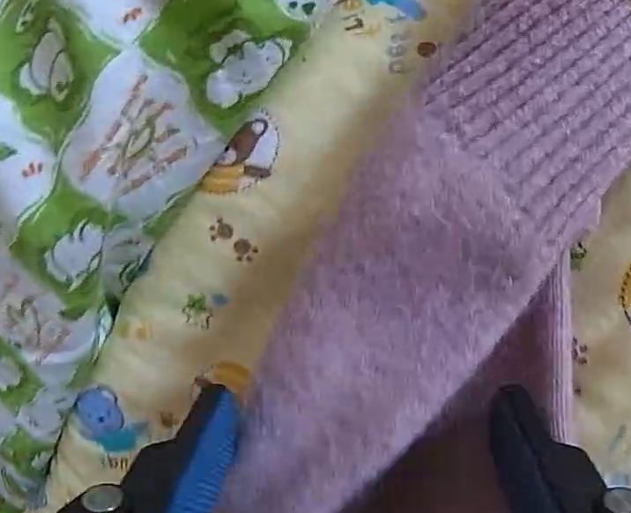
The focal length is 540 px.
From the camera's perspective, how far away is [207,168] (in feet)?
0.596

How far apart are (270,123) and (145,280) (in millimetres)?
78

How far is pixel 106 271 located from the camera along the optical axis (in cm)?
18.6

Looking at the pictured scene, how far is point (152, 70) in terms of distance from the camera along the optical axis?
149 mm

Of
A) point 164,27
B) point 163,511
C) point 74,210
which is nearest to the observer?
point 163,511

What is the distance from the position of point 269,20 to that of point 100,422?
0.595 ft

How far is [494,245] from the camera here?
0.111 metres

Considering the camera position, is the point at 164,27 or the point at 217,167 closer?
the point at 164,27

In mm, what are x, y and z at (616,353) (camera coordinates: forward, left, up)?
(126, -79, -26)

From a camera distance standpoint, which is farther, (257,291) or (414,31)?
(257,291)

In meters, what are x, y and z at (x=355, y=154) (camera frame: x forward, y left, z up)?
(0.171, -0.013, 0.032)

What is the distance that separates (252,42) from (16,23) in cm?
7.8

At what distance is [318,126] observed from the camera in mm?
173

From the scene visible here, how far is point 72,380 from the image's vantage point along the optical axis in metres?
0.213

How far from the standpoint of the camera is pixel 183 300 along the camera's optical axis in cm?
19.8

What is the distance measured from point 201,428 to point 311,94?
0.372 ft

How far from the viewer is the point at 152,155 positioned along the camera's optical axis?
165 millimetres

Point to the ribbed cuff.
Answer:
(578, 26)
